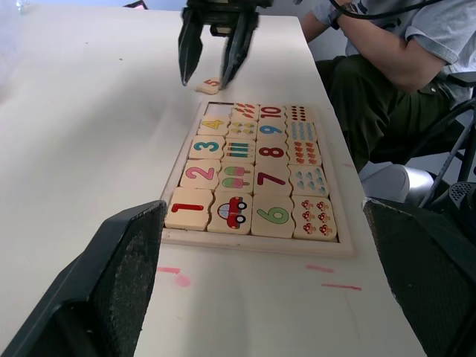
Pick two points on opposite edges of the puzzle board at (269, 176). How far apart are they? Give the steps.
Real span ≈ 13.1 cm
Edges: (172, 169), (336, 182)
Span in the image = √((336 − 172)² + (182 − 169)²) = 165 px
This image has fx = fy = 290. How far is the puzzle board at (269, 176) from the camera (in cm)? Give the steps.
Distance = focal length × real span / span in the image = 290 × 13.1 / 165 = 23.0 cm
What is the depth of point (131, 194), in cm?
21.2
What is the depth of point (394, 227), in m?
0.084
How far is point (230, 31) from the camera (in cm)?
25.6
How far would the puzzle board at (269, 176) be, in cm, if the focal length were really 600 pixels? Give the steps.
Distance = focal length × real span / span in the image = 600 × 13.1 / 165 = 47.6 cm
